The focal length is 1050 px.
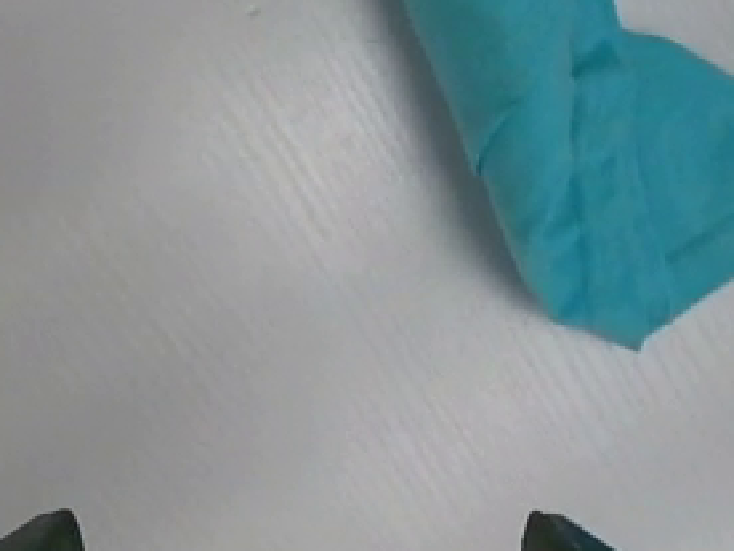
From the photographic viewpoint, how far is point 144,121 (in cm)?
30.9

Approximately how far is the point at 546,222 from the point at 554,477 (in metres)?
0.094

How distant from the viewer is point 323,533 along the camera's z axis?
0.332 metres

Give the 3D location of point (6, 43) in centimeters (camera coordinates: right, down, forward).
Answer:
(-10.2, -6.5, 29.9)

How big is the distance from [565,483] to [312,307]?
105mm

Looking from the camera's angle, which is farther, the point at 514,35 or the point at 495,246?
the point at 495,246

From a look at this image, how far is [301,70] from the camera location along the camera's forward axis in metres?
0.317

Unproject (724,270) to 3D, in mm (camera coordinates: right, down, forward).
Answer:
(115, -1, 345)

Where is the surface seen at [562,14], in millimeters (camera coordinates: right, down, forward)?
(53, -70, 301)

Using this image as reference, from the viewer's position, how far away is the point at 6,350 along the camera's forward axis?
0.307 meters

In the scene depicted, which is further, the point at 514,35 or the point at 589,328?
the point at 589,328

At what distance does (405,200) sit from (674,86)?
8.9 cm

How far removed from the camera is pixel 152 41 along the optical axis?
307 millimetres

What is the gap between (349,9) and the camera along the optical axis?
0.318 m

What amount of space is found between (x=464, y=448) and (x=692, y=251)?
0.096 metres

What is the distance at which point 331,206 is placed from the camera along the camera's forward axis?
322 mm

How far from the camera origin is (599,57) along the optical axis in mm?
322

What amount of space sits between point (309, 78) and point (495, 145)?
60 mm

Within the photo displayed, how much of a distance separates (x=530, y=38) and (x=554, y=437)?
129 millimetres

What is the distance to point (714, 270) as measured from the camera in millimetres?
344
